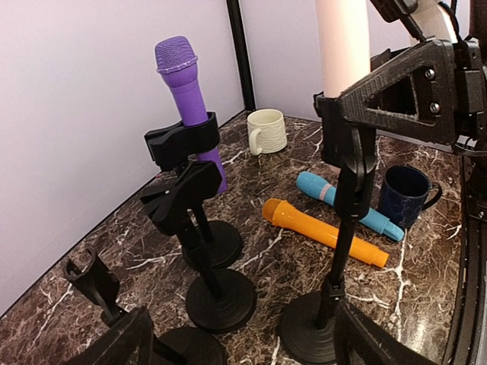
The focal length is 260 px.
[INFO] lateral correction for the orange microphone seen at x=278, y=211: Right 6.6 cm
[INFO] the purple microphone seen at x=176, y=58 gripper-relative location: Left 6.9 cm, up 10.6 cm and forward 22.4 cm
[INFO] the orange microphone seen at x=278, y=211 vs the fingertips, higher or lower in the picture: Higher
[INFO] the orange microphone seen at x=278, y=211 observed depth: 44.3 cm
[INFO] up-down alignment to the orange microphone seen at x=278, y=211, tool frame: Down 13.6 cm
